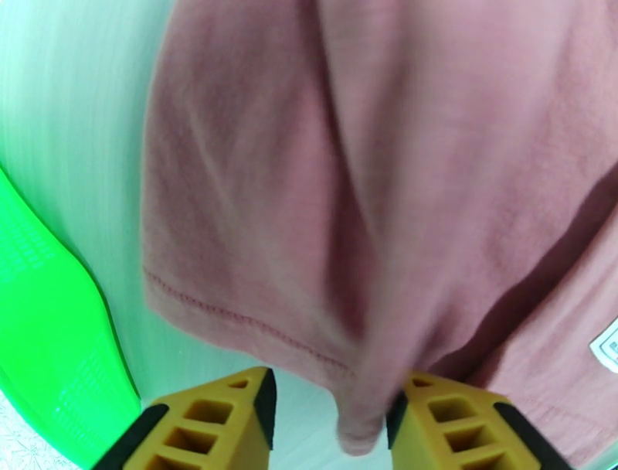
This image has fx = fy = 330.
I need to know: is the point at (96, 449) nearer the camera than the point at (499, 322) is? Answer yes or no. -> no
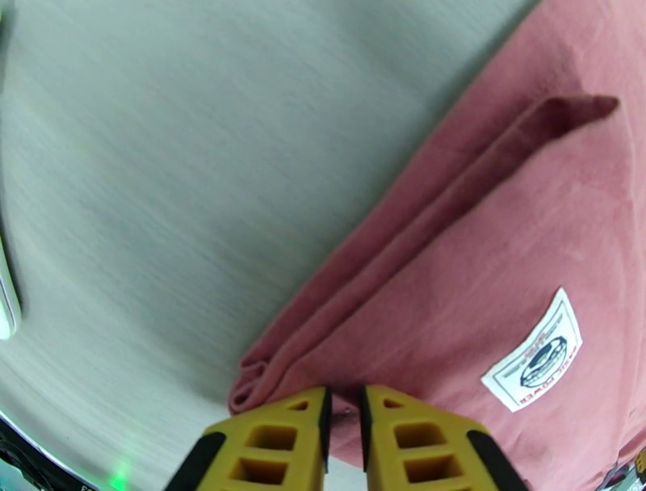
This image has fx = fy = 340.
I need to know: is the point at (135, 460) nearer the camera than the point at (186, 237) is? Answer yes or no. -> no
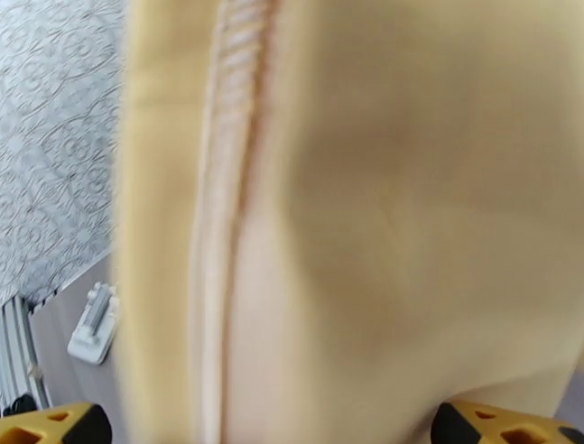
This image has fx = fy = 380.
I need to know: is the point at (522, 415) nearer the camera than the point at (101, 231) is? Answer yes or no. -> yes
